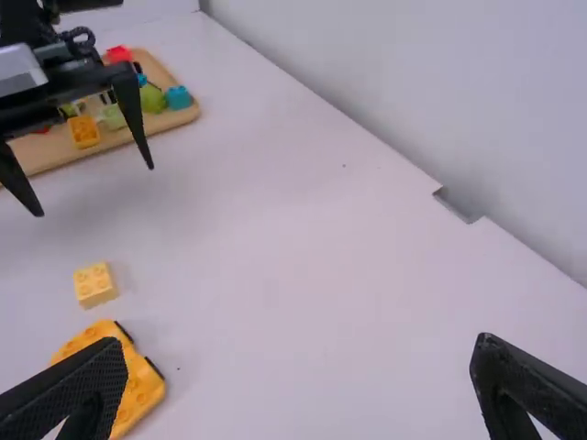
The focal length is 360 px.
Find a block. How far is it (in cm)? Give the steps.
Position in the image: (94, 285)
Endpoints: (88, 265), (101, 303)
Size in the image = √((101 - 88)² + (303 - 265)²) = 40 px
Physical size ≈ 4.0 cm
Distance = focal length · physical size / size in the image = 360 · 4.0 / 40 = 36.0 cm
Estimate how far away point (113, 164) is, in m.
0.484
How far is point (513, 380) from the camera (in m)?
0.077
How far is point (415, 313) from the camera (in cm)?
36.8
